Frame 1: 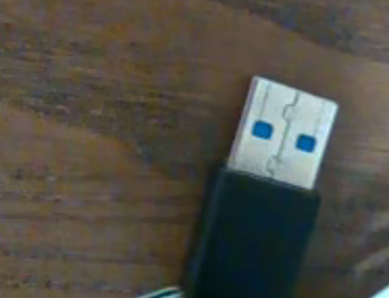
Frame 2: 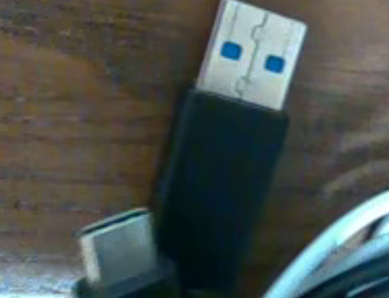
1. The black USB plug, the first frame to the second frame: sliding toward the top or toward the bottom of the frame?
toward the top
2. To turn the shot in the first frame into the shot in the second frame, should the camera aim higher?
no
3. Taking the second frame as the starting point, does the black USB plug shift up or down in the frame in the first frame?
down
